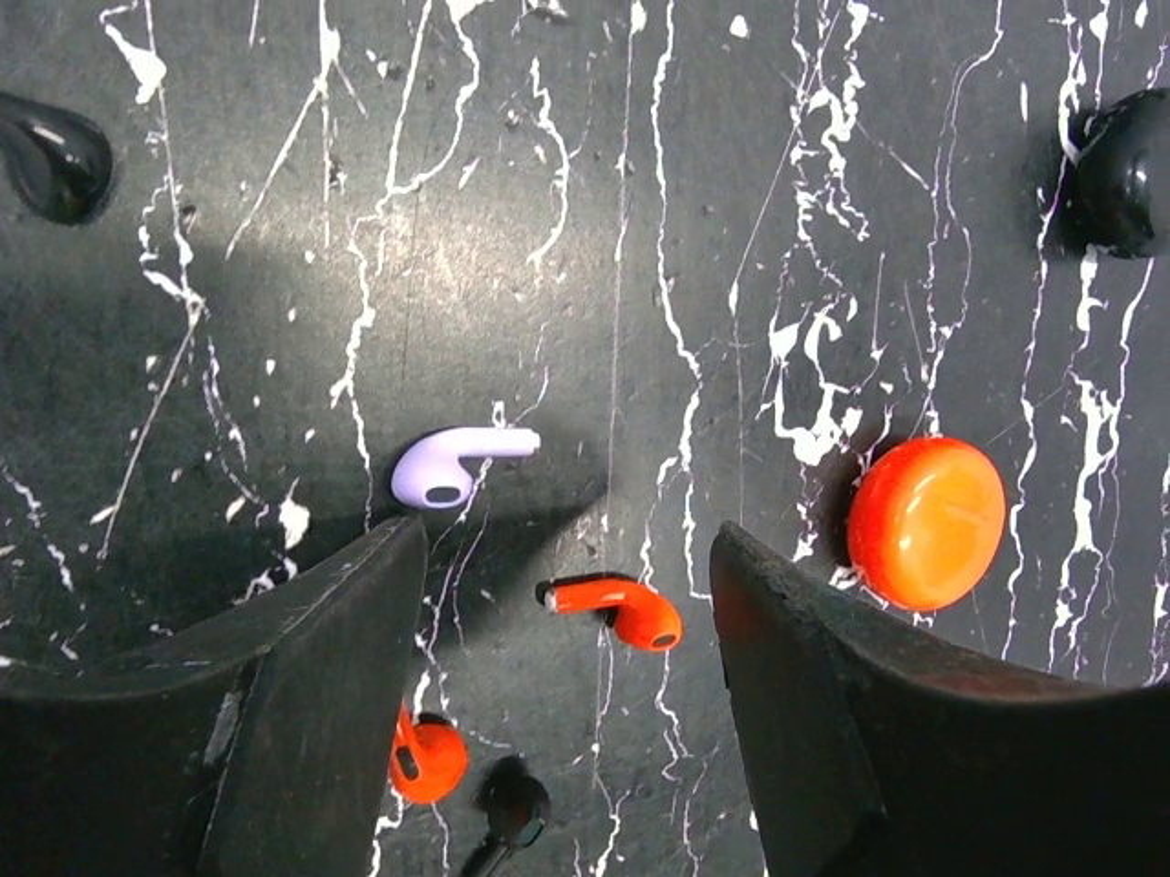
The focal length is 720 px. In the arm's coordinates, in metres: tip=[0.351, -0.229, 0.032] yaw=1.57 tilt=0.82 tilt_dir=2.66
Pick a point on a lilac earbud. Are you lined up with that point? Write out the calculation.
Lilac earbud: at (457, 466)
Going straight down, the gripper lands at: (534, 517)
Offset right in the picture ≈ -0.019 m
Offset up in the picture ≈ 0.013 m
Picture right, in the arm's axes = (cos(yaw), sin(yaw)) = (cos(1.57), sin(1.57)) = (0.001, 1.000)
Picture up, in the arm's axes = (-sin(yaw), cos(yaw)) = (-1.000, 0.001)
Move = offset right · picture right + offset up · picture up = -0.019 · (0.001, 1.000) + 0.013 · (-1.000, 0.001) = (-0.013, -0.019) m
Target = tip + move = (0.351, -0.229) + (-0.013, -0.019) = (0.338, -0.248) m
Distance to move = √((-0.013)² + (-0.019)²) = 0.023 m
Lined up (within 0.02 m)? 0.023 ≥ 0.02, so no
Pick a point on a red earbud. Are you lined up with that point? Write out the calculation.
Red earbud: at (624, 609)
Going straight down, the gripper lands at: (534, 517)
Offset right in the picture ≈ 0.019 m
Offset up in the picture ≈ -0.023 m
Picture right, in the arm's axes = (cos(yaw), sin(yaw)) = (cos(1.57), sin(1.57)) = (0.001, 1.000)
Picture up, in the arm's axes = (-sin(yaw), cos(yaw)) = (-1.000, 0.001)
Move = offset right · picture right + offset up · picture up = 0.019 · (0.001, 1.000) + (-0.023) · (-1.000, 0.001) = (0.023, 0.019) m
Target = tip + move = (0.351, -0.229) + (0.023, 0.019) = (0.374, -0.210) m
Distance to move = √(0.023² + 0.019²) = 0.030 m
Lined up (within 0.02 m)? 0.030 ≥ 0.02, so no
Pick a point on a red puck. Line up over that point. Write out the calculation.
Red puck: at (925, 521)
Going straight down, the gripper lands at: (534, 517)
Offset right in the picture ≈ 0.102 m
Offset up in the picture ≈ -0.008 m
Picture right, in the arm's axes = (cos(yaw), sin(yaw)) = (cos(1.57), sin(1.57)) = (0.001, 1.000)
Picture up, in the arm's axes = (-sin(yaw), cos(yaw)) = (-1.000, 0.001)
Move = offset right · picture right + offset up · picture up = 0.102 · (0.001, 1.000) + (-0.008) · (-1.000, 0.001) = (0.008, 0.102) m
Target = tip + move = (0.351, -0.229) + (0.008, 0.102) = (0.359, -0.127) m
Distance to move = √(0.008² + 0.102²) = 0.102 m
Already lined up (within 0.02 m)? 0.102 ≥ 0.02, so no
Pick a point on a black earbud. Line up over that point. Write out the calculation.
Black earbud: at (512, 801)
Going straight down, the gripper lands at: (534, 517)
Offset right in the picture ≈ -0.009 m
Offset up in the picture ≈ -0.065 m
Picture right, in the arm's axes = (cos(yaw), sin(yaw)) = (cos(1.57), sin(1.57)) = (0.001, 1.000)
Picture up, in the arm's axes = (-sin(yaw), cos(yaw)) = (-1.000, 0.001)
Move = offset right · picture right + offset up · picture up = -0.009 · (0.001, 1.000) + (-0.065) · (-1.000, 0.001) = (0.065, -0.009) m
Target = tip + move = (0.351, -0.229) + (0.065, -0.009) = (0.416, -0.238) m
Distance to move = √(0.065² + (-0.009)²) = 0.066 m
Already lined up (within 0.02 m)? 0.066 ≥ 0.02, so no
